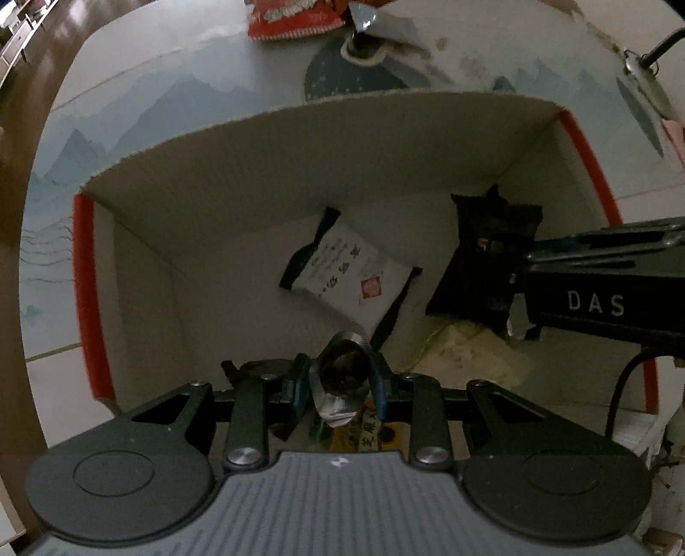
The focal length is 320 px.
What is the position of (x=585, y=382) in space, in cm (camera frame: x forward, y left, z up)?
(17.5, -18.0, -7.2)

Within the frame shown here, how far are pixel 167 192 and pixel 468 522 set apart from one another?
0.551ft

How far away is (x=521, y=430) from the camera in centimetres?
6.2

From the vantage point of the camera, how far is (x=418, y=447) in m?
0.06

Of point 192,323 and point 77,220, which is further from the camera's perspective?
point 192,323

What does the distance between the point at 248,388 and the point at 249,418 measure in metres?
0.02

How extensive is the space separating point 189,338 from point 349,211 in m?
0.14

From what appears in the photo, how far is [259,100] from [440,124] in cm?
17.0

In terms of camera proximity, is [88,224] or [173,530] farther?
[88,224]

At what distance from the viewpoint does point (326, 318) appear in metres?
0.21

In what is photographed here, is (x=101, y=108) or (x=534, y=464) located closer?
(x=534, y=464)

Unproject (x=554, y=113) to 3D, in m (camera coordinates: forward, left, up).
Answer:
(0.147, -0.137, 0.109)

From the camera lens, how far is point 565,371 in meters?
0.19

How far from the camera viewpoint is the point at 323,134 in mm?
139

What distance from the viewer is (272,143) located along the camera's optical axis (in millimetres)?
135

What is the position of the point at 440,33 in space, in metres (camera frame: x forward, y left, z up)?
(0.286, -0.124, 0.306)

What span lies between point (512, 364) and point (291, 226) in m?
0.17

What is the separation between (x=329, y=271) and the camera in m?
0.20

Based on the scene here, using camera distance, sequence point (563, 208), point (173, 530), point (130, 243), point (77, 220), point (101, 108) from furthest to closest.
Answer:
1. point (101, 108)
2. point (563, 208)
3. point (130, 243)
4. point (77, 220)
5. point (173, 530)

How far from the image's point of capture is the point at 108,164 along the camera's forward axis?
218mm

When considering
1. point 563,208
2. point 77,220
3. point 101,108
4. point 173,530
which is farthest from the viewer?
point 101,108

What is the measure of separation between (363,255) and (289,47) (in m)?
0.24

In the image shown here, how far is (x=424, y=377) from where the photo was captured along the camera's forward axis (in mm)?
102
